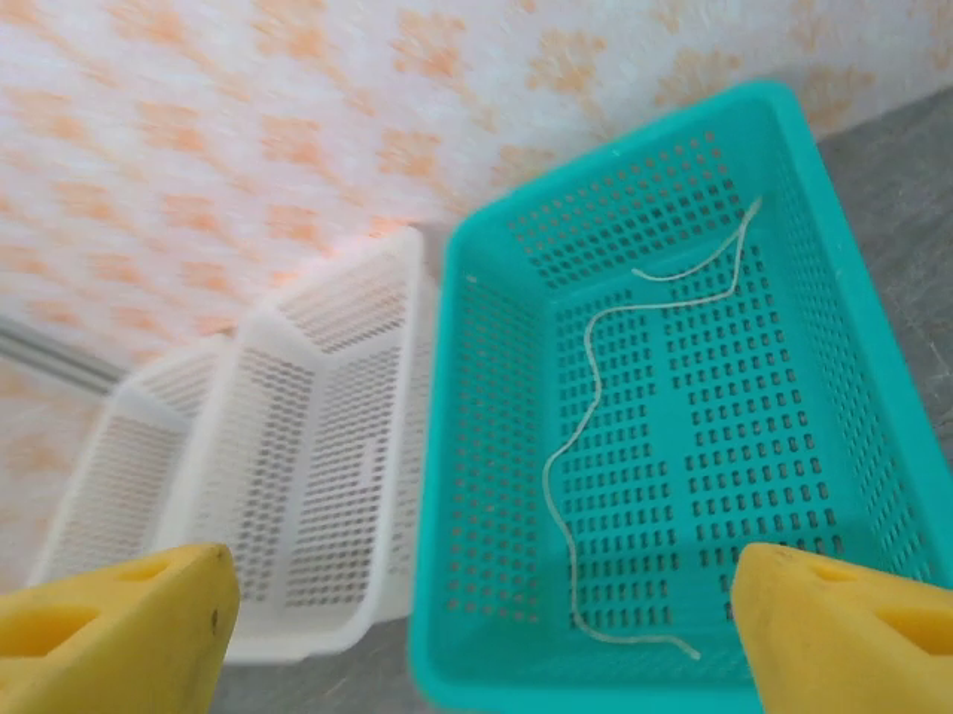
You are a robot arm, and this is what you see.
Depth estimate for the teal basket at (x=760, y=417), please.
Options: 17.2 cm | 36.6 cm | 25.1 cm
Answer: 36.6 cm
what sideways move puts the gripper in line with the teal basket at (x=760, y=417)?
Options: left 17.5 cm | right 17.5 cm
Answer: right 17.5 cm
